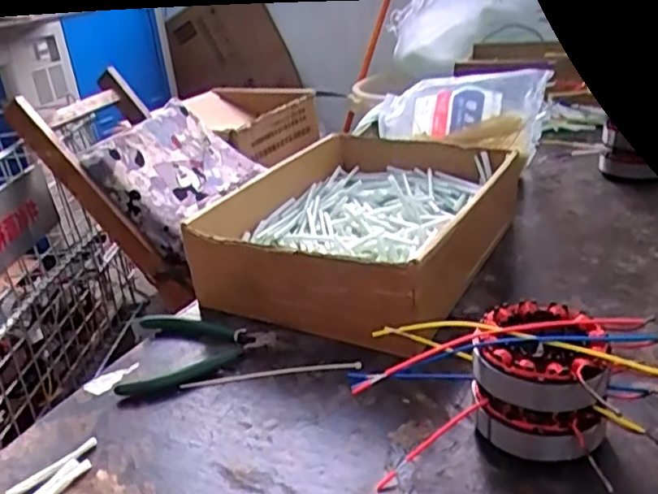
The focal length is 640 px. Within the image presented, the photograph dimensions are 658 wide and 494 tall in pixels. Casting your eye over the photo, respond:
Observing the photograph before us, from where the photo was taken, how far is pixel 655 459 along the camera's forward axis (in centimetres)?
41.9

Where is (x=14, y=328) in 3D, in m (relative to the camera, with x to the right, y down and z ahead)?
(-0.527, 0.137, 1.078)

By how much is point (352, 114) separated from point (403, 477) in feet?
5.22

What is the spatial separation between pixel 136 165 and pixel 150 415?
78.5 centimetres

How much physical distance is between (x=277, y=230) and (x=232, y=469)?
30.7 cm

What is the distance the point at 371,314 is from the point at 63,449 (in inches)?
9.93

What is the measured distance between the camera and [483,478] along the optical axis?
0.42m

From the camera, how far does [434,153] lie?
2.635 feet

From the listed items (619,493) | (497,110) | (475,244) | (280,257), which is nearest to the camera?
(619,493)

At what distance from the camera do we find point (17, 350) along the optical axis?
3.564ft

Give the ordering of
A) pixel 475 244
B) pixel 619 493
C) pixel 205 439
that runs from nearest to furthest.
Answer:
1. pixel 619 493
2. pixel 205 439
3. pixel 475 244

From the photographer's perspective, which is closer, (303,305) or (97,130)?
(303,305)

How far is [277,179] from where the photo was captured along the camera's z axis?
73.0cm

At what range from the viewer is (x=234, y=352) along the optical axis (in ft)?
1.83

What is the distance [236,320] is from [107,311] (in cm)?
94.4

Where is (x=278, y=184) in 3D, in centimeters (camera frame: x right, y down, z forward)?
(-5.7, -7.1, 72.6)

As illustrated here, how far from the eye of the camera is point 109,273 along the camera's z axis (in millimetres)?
1433

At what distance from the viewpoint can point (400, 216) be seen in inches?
27.04

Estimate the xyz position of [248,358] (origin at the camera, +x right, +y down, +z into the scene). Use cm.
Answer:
(-6.9, 9.5, 54.9)

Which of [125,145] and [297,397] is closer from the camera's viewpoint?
[297,397]

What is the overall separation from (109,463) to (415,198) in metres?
0.42

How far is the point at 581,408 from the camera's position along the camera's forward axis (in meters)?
0.40
